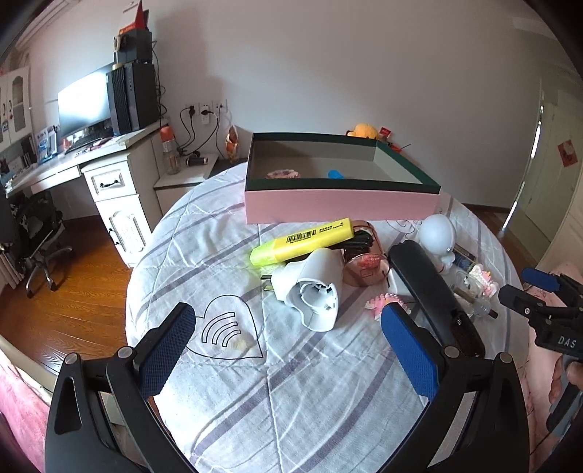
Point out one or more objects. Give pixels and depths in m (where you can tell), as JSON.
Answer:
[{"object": "blue marker", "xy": [335, 175]}, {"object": "box", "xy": [342, 202], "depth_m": 0.272}, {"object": "table", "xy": [292, 400], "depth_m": 0.123}]

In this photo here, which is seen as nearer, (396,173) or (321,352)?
(321,352)

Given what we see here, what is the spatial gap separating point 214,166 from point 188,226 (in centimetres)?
107.6

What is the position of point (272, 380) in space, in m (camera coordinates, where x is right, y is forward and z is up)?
(-0.009, 0.134, -0.098)

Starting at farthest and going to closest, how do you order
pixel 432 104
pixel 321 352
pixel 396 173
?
pixel 432 104 > pixel 396 173 > pixel 321 352

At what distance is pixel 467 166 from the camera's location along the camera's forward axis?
1510 mm

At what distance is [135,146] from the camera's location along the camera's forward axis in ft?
2.587

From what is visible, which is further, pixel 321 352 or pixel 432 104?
pixel 432 104

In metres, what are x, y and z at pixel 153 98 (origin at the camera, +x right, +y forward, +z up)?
(-0.739, 0.900, 0.788)

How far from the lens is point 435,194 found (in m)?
0.278

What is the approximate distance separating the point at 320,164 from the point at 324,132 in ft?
3.387

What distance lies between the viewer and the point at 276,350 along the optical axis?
0.502 ft

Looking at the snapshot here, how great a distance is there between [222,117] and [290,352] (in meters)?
1.356

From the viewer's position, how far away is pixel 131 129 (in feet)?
2.700

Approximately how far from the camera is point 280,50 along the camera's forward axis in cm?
94.3

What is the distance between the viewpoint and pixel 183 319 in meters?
0.092

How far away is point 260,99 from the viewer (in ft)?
3.703

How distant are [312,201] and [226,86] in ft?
3.966
